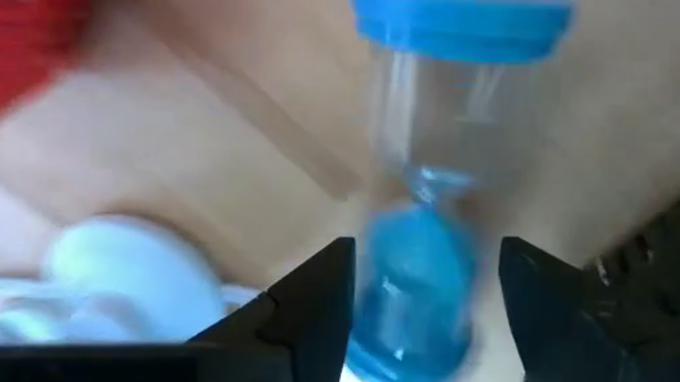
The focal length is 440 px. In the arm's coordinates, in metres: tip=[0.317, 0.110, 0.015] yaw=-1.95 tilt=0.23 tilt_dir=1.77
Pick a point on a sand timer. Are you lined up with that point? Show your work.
Sand timer: pixel (432, 174)
Going straight down, the gripper lands at: (435, 247)
Gap right in the image: about -0.003 m
Gap up in the image: about 0.012 m
Image right, in the arm's axes = (cos(yaw), sin(yaw)) = (cos(-1.95), sin(-1.95)) = (-0.370, -0.929)
Image up, in the arm's axes = (-sin(yaw), cos(yaw)) = (0.929, -0.370)
Move = gap right * image right + gap up * image up = -0.003 * (-0.370, -0.929) + 0.012 * (0.929, -0.370) = (0.012, -0.002) m
New position = tip + move = (0.317, 0.110) + (0.012, -0.002) = (0.329, 0.108) m
Distance to move = sqrt(0.012^2 + (-0.002)^2) = 0.012 m
Lined up (within 0.02 m)? 0.012 < 0.02, so yes
